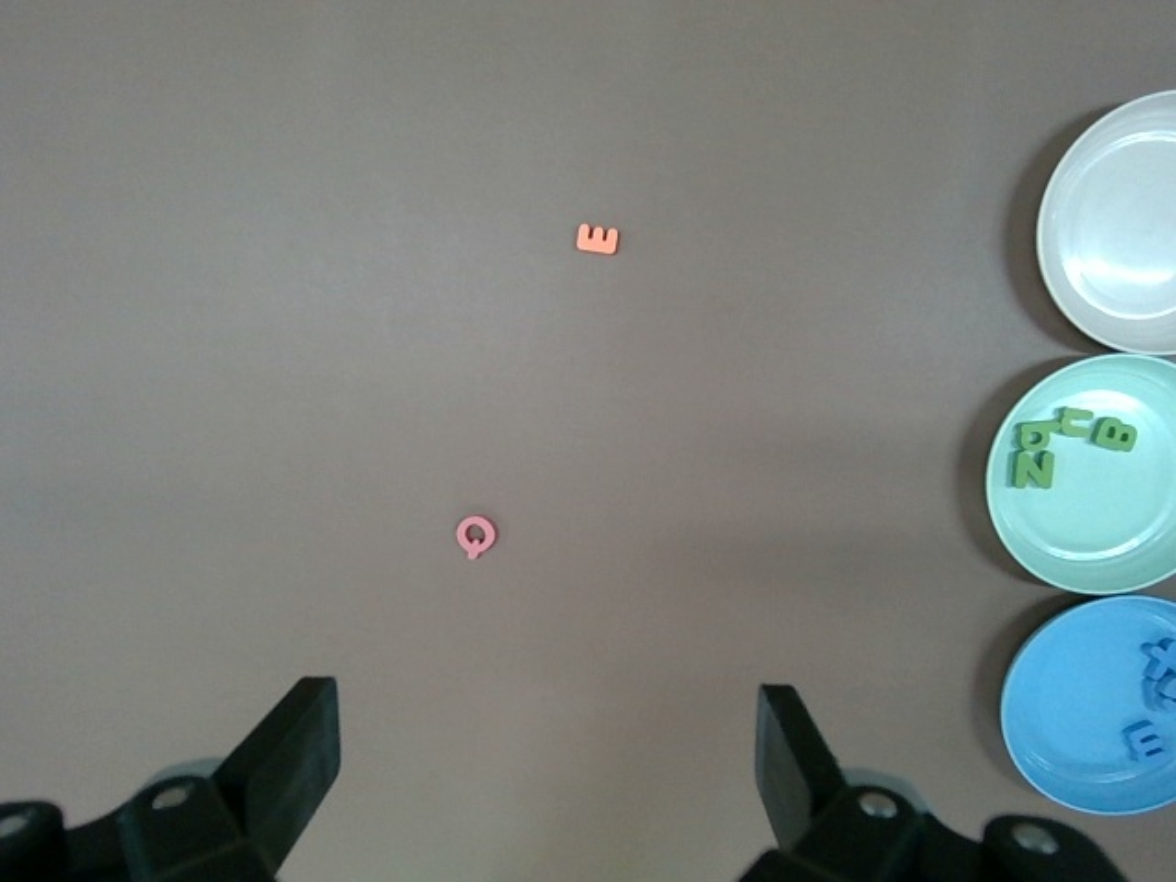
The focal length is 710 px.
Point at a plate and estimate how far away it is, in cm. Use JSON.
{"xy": [1096, 533], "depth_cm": 59.8}
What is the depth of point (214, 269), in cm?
60.4
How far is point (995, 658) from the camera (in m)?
0.623
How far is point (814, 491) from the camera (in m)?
0.609
